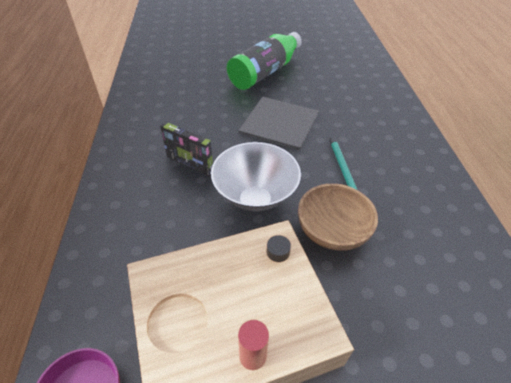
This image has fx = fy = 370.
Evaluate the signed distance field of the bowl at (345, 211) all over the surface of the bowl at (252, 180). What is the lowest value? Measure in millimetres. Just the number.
13
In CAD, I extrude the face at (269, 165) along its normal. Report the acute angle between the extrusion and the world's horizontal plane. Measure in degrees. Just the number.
35
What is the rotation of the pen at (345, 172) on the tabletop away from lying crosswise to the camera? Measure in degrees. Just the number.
83
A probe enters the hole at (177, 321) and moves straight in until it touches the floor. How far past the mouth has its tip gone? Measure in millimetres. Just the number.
7
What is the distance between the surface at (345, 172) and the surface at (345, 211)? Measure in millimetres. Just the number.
68
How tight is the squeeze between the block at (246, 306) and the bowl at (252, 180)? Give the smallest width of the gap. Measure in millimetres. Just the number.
23
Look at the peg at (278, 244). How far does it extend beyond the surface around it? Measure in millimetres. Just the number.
13
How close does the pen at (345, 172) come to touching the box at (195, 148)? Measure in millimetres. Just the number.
177
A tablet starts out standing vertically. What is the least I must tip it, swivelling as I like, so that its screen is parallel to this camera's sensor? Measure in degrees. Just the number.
48
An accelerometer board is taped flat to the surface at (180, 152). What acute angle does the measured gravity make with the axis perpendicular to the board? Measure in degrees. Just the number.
90
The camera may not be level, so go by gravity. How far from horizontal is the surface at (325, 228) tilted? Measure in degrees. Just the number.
0
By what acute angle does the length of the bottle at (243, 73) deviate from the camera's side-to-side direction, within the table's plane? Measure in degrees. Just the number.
50
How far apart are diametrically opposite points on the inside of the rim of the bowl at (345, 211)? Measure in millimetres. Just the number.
84
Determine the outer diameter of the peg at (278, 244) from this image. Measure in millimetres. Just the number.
24
